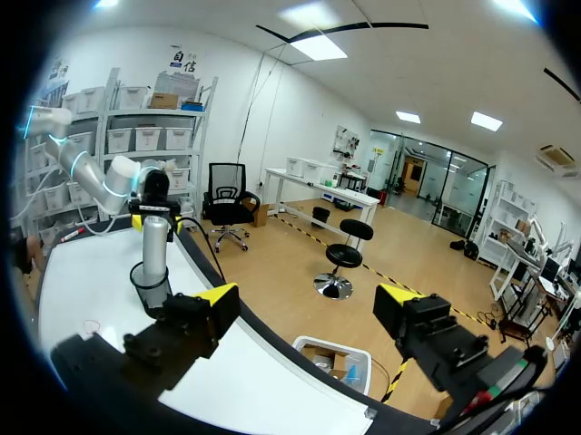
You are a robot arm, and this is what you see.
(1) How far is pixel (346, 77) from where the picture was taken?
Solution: approximately 111.0 in
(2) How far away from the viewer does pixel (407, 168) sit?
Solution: approximately 204.2 in
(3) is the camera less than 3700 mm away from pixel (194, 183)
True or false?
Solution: true
